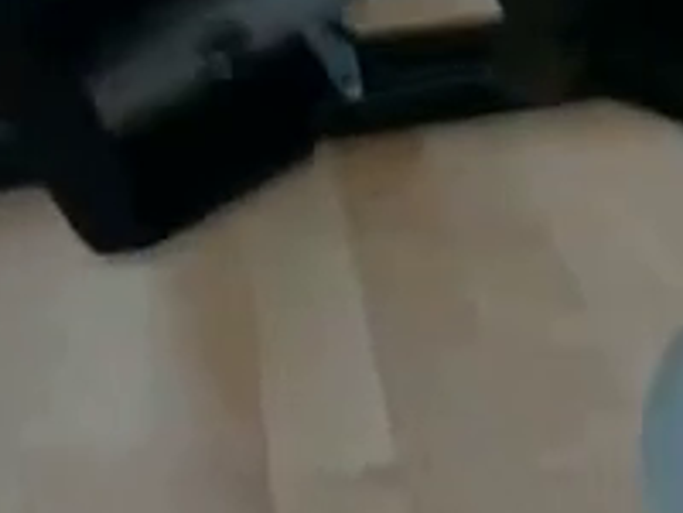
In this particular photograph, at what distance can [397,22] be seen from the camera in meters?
0.613

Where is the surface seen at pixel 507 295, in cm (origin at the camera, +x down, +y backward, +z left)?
(1.6, -43.7, -6.6)

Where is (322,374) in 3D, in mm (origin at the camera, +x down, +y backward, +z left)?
(44, -412, 6)

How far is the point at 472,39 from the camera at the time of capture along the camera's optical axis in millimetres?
585

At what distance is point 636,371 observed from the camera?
391 mm

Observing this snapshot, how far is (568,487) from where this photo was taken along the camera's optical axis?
0.350 m

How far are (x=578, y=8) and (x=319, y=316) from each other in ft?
0.939

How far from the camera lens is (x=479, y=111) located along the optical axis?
0.553m

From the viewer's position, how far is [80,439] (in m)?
0.401

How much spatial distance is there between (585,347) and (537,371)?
2.2 cm

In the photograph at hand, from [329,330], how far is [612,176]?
6.09 inches

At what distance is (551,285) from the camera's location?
43.9 cm

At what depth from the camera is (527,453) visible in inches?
14.41

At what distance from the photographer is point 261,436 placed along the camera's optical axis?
0.390 metres

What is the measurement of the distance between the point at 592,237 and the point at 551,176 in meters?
0.051

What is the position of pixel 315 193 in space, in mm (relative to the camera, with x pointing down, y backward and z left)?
(-27, -515, 10)
